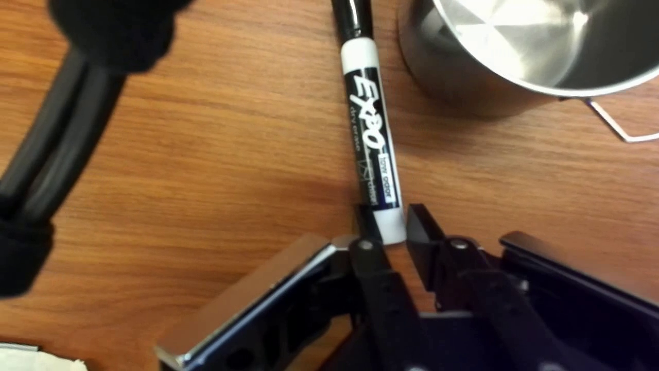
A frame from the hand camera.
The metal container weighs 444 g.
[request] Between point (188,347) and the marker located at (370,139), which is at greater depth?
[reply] marker located at (370,139)
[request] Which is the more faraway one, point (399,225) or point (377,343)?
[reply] point (399,225)
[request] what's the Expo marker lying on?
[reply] The wooden table
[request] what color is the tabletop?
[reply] Brown wood
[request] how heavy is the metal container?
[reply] 444 g
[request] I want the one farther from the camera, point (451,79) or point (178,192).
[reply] point (178,192)
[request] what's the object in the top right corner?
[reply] It's a shiny metal cup or pot.
